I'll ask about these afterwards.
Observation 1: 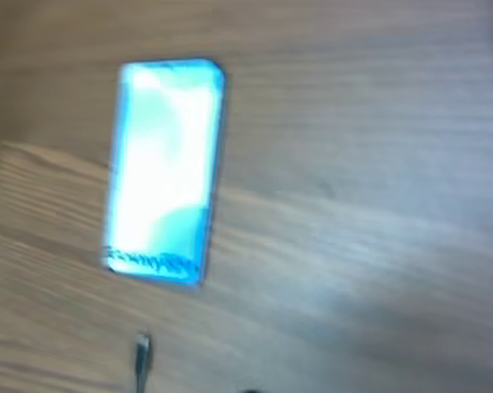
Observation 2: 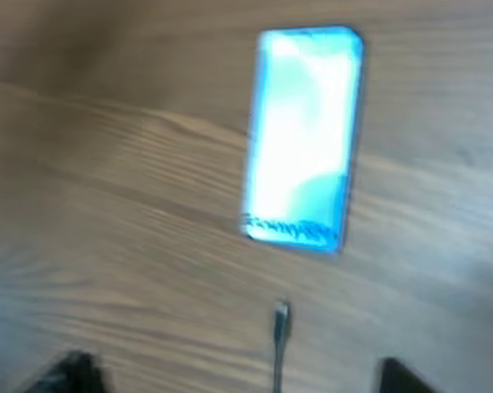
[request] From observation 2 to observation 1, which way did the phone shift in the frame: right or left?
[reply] left
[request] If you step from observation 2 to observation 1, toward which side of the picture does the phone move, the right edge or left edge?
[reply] left edge
